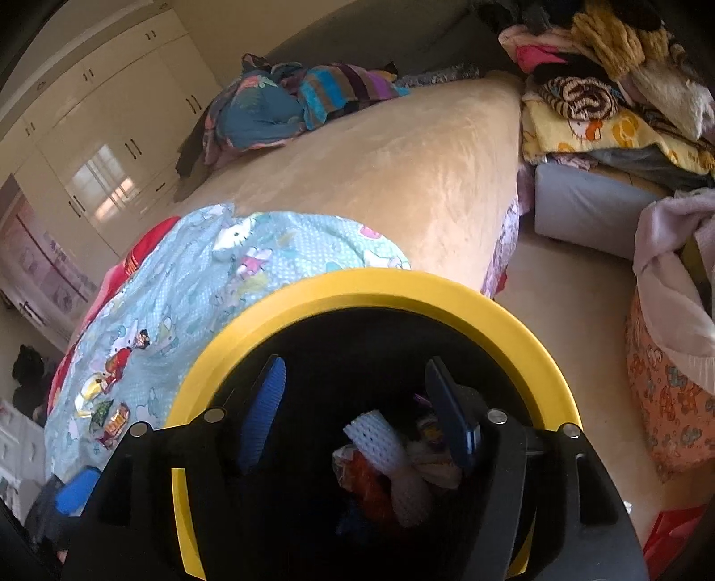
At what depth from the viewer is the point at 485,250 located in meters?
0.49

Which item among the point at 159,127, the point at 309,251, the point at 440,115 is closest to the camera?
the point at 309,251

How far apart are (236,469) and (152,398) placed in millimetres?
254

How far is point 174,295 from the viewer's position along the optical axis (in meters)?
0.35

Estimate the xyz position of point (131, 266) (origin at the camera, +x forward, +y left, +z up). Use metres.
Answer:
(0.624, 0.679, 0.081)

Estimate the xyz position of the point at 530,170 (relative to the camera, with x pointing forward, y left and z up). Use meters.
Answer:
(0.597, -0.489, 0.344)

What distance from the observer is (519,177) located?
1.999ft

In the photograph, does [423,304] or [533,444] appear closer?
[533,444]

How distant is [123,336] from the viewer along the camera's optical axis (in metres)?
0.38

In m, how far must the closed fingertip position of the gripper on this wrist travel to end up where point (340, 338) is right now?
0.06

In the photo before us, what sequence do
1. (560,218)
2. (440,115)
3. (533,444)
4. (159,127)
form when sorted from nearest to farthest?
(533,444) → (440,115) → (560,218) → (159,127)

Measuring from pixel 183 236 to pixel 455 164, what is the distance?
567 millimetres

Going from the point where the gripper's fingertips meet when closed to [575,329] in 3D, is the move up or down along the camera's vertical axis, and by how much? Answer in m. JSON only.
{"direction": "down", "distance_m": 0.055}

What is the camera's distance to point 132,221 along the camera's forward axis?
1.98 m

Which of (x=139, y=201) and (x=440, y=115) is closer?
(x=440, y=115)

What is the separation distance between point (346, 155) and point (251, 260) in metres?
0.34

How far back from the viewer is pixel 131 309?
41.0cm

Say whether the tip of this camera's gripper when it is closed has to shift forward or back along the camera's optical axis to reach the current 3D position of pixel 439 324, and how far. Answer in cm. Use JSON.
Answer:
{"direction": "forward", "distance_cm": 3.3}

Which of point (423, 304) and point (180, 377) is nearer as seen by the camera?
point (423, 304)

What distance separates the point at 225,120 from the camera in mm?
815

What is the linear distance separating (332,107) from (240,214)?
1.982 feet

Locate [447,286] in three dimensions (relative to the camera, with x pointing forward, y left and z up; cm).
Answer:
(15.6, -5.4, 0.4)

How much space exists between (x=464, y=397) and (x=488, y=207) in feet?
1.63

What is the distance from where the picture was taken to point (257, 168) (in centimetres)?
83.3

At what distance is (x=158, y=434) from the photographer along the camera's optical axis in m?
0.06

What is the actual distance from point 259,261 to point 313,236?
7.0cm

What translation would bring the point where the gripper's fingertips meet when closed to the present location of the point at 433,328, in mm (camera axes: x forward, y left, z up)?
(34, -47, 15)
